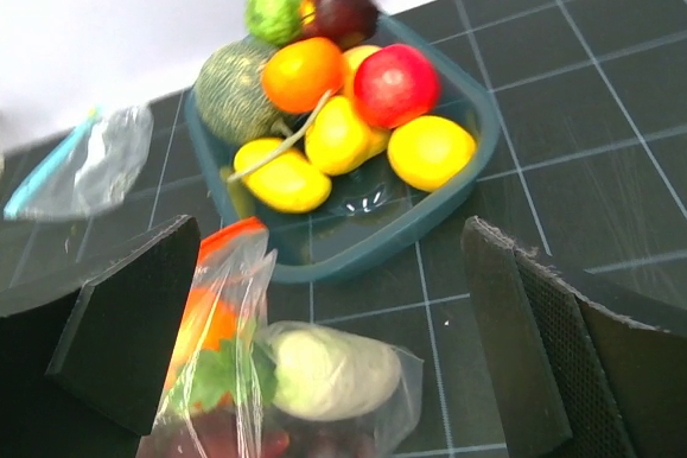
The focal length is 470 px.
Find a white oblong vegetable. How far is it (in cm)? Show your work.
Location: (336, 374)
Endpoints: (335, 330), (335, 419)
Size in the image = 419 - 330 = 89 px
Actual size ≈ 5.1 cm
Distance = focal length × actual size / size in the image = 470 × 5.1 / 89 = 26.9 cm
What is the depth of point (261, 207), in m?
0.488
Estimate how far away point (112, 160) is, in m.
0.649
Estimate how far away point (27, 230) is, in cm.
65.0
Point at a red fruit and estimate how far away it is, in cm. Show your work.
Location: (396, 83)
Endpoints: (355, 105), (433, 66)
Size in the image = √((433 - 355)² + (105 - 66)²) = 87 px
Actual size ≈ 7.7 cm
Distance = focal length × actual size / size in the image = 470 × 7.7 / 87 = 41.6 cm
